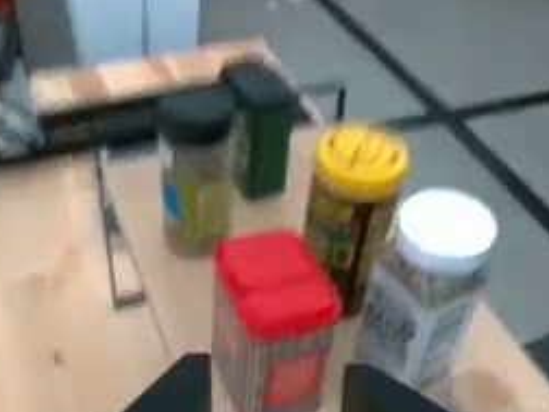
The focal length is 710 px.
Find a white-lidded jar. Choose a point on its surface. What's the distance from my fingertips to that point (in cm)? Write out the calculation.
Where the fingertips would meet: pixel (283, 390), depth: about 10.9 cm
White-lidded jar: pixel (432, 264), depth: about 32.3 cm
Forward = object depth - fingertip depth = 32.3 - 10.9 = 21.4 cm
Right of the fingertips: about 8.9 cm
Down from the fingertips: about -2.1 cm
Straight-line distance = sqrt(forward^2 + right^2 + down^2) = sqrt(21.4^2 + 8.9^2 + (-2.1)^2) = 23.3 cm
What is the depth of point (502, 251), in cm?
172.1
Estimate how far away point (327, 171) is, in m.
0.361
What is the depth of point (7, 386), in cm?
56.7
